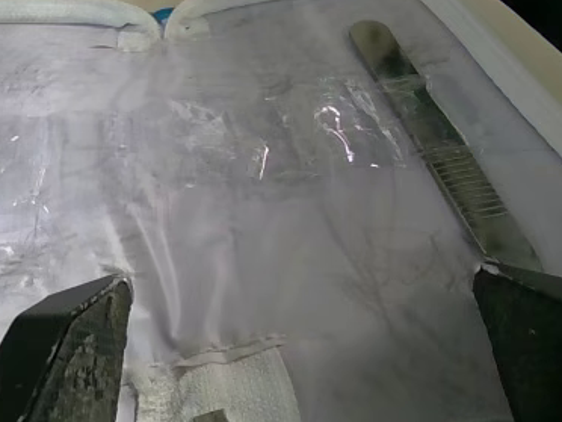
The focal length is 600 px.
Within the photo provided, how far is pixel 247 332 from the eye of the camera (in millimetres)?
101

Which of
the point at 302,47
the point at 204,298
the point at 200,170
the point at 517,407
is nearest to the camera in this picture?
the point at 517,407

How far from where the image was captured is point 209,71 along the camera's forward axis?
0.160 meters

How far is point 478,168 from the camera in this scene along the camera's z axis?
0.426 ft

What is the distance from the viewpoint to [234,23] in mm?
180

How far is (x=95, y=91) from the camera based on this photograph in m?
0.154

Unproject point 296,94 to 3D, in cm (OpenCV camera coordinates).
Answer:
(0.4, -2.9, 15.1)

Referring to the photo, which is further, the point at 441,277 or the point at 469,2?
the point at 469,2

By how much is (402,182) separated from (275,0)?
0.299 ft

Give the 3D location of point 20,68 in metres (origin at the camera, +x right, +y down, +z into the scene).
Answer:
(-0.072, -0.039, 0.161)

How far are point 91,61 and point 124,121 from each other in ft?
0.107

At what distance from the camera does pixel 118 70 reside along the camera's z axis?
162mm

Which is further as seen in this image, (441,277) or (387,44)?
(387,44)

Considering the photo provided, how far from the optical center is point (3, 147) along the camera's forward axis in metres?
0.137

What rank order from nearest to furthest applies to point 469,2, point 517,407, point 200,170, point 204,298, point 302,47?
point 517,407
point 204,298
point 200,170
point 302,47
point 469,2

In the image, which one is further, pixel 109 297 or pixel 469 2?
pixel 469 2

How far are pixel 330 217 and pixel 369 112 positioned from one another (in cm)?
3.6

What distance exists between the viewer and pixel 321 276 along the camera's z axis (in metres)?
0.109

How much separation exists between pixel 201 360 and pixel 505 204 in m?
0.068

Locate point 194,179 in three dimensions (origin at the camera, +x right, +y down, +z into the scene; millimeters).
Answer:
(-19, -7, 128)

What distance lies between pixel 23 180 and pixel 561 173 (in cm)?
11.5

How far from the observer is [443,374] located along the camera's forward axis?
0.094 metres

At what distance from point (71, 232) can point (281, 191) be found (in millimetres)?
44
